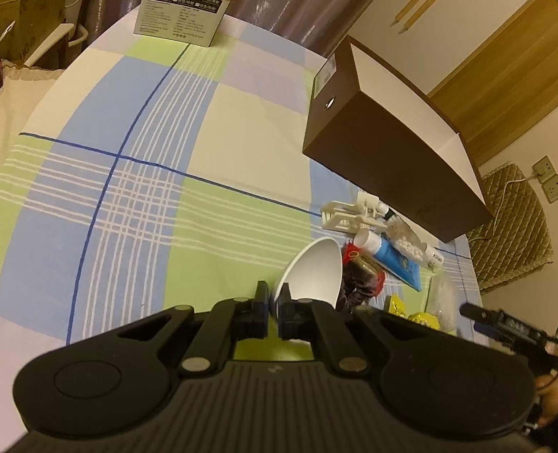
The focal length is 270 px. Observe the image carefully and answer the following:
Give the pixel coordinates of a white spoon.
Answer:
(313, 273)

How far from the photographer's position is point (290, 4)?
40.50 inches

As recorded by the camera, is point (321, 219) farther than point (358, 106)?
Yes

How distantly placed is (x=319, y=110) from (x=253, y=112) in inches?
3.75

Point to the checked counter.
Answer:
(137, 195)

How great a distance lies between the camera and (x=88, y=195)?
7.50 inches

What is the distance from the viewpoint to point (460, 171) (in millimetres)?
465

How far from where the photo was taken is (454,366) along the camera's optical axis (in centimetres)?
5.1

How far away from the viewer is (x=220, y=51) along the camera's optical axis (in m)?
0.37

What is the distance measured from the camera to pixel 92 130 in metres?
0.21

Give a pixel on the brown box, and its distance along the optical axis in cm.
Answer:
[384, 156], 32.9 cm

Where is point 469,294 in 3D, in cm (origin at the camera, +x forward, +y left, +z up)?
(44.4, -39.9, -14.4)

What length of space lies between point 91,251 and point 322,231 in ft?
0.80

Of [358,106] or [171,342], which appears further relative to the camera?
[358,106]

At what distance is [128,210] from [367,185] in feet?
1.06

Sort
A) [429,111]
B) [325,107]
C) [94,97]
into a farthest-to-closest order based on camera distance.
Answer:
[429,111]
[325,107]
[94,97]

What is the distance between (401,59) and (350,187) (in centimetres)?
71.1

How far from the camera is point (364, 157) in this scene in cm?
33.7

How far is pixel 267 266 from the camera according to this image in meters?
0.26

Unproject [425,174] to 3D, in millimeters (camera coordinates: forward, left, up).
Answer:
(339, -211, 75)
